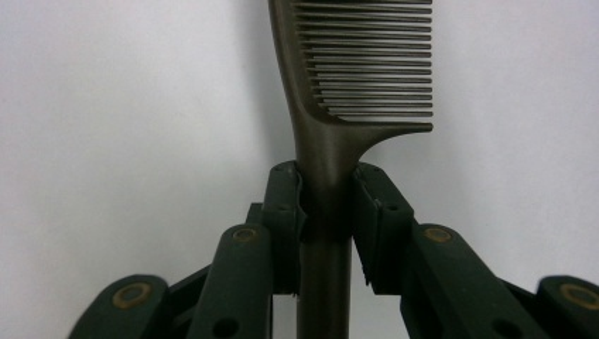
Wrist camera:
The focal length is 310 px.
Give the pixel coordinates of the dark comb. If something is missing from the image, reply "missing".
<353, 78>

